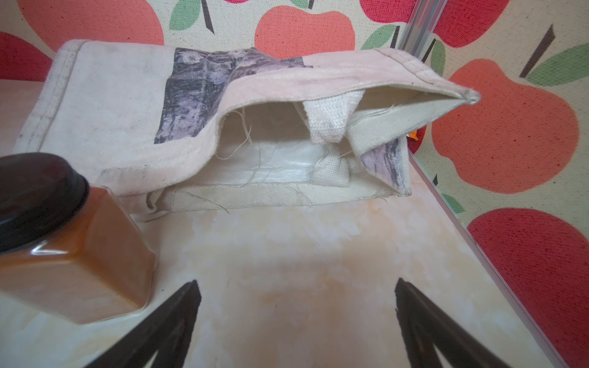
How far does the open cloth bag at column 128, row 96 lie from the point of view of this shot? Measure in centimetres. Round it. Depth: 22 cm.
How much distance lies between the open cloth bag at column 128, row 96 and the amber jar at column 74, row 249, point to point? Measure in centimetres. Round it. Best guess: 18 cm.
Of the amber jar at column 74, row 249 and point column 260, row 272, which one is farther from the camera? It's point column 260, row 272.
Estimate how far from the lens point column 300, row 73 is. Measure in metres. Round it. About 0.15 m from the camera.
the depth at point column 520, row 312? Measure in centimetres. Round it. I'd say 18 cm.
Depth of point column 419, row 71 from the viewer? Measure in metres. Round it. Somewhere near 0.16 m.
